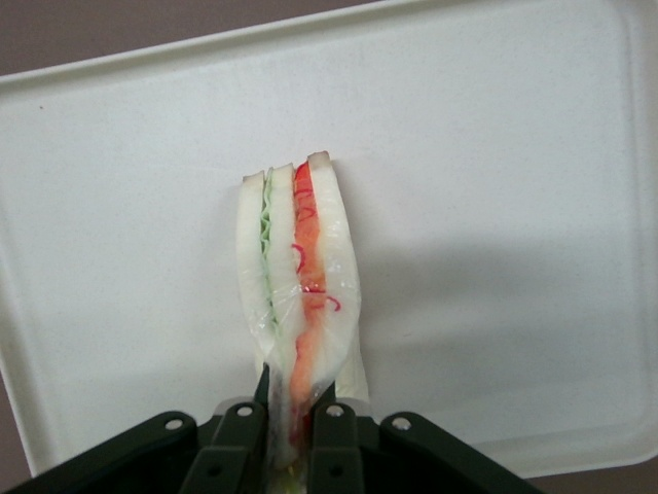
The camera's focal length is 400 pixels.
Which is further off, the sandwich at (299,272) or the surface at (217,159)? That would be the surface at (217,159).
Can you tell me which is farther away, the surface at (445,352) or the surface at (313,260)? The surface at (445,352) is deeper.
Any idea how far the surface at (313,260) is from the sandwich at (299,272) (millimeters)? Roughly 7 millimetres in a straight line.
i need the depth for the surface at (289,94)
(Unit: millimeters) Approximately 214 millimetres.
